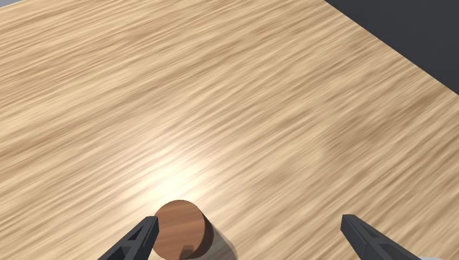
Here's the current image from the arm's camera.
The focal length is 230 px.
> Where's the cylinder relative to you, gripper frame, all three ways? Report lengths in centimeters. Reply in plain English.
To get to the cylinder: 3.7 centimetres to the left, 2.4 centimetres down and 2.3 centimetres forward.
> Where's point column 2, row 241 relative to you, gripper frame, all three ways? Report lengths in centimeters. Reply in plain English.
To get to point column 2, row 241: 19.9 centimetres to the left, 7.1 centimetres down and 6.9 centimetres forward.
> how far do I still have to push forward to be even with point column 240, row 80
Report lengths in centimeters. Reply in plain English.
Around 18.1 centimetres to go.
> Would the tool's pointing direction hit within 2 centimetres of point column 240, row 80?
no
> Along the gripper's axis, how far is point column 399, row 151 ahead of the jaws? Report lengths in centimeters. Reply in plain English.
It's 11.3 centimetres.
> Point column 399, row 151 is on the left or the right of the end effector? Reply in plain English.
Right for point column 399, row 151.
